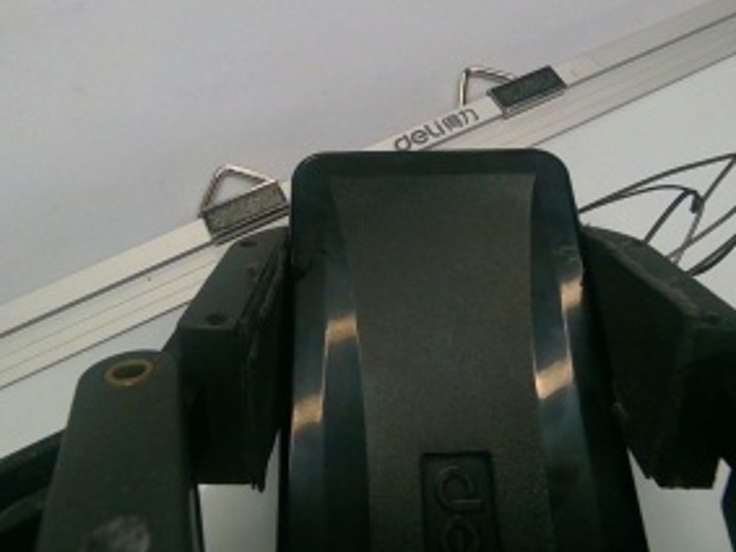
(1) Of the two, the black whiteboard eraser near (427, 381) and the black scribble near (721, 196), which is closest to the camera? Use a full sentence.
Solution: Comparing the black whiteboard eraser near (427, 381) with the black scribble near (721, 196), the nearer to the camera is the black whiteboard eraser.
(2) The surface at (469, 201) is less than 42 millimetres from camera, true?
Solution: No.
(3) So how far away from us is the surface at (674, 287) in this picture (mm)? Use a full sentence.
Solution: From where the picture was taken, the surface at (674, 287) is about 73 millimetres away.
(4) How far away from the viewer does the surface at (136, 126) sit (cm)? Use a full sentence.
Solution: Relative to the camera, the surface at (136, 126) sits at a depth of 15.4 centimetres.
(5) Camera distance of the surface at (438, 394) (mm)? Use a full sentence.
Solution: Measured from the camera, the surface at (438, 394) is 78 millimetres away.
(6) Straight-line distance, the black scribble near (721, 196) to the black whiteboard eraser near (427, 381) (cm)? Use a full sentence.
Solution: The 3D distance between the black scribble near (721, 196) and the black whiteboard eraser near (427, 381) comes to 10.2 centimetres.
